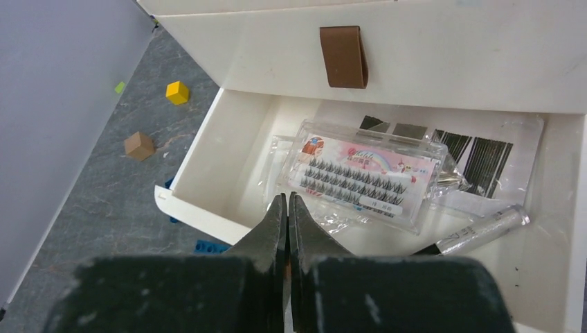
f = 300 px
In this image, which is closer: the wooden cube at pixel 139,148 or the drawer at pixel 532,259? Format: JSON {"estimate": "drawer"}
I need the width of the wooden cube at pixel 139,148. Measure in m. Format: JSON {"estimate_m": 0.04}
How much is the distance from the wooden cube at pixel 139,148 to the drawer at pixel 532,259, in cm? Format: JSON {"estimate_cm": 48}
